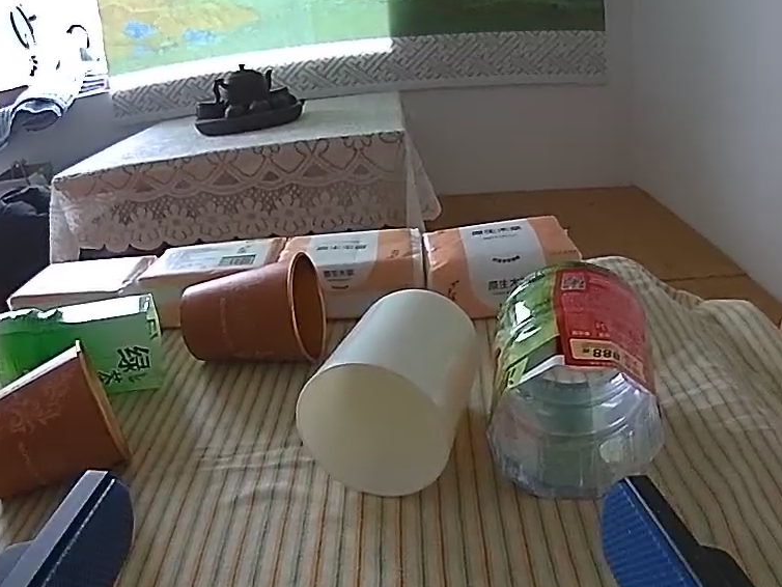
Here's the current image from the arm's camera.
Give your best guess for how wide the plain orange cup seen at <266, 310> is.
Somewhere near 5.9 centimetres.
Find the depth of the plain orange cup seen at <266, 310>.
Depth: 39.9 centimetres.
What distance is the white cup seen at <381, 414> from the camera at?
I'd estimate 28.4 centimetres.
